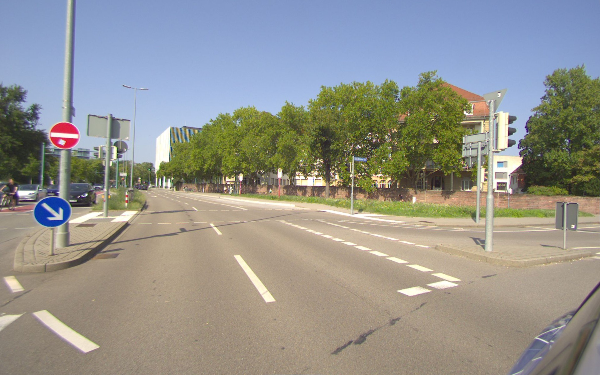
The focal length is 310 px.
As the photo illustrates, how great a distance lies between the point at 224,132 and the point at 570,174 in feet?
206

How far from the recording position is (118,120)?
1460cm

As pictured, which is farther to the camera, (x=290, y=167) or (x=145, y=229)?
(x=290, y=167)

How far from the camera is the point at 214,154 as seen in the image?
65.2 meters

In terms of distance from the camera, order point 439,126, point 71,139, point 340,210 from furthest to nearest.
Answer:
point 439,126, point 340,210, point 71,139

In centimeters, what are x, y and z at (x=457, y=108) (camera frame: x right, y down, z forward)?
(2164, -964, 4143)

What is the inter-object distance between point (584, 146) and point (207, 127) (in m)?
72.8

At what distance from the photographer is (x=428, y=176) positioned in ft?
183

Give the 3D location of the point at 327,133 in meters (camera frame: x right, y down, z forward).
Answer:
(3.33, -5.05, 32.42)

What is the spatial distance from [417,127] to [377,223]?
100.0 ft

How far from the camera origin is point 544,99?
49508 mm

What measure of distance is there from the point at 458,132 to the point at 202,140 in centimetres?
5009

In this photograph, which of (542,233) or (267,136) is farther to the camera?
(267,136)

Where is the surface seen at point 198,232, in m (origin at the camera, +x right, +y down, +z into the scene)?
(-3.10, 1.47, 9.83)

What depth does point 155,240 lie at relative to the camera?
8341 millimetres

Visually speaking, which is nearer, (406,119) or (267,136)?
(406,119)

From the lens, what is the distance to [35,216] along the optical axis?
594 cm

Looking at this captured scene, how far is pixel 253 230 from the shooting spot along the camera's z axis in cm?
1049

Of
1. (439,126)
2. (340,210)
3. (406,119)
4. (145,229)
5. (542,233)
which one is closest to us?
(145,229)

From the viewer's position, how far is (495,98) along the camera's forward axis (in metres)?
7.45

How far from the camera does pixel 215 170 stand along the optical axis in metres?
74.9

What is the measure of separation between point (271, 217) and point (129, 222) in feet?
19.5

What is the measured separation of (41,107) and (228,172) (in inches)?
1505
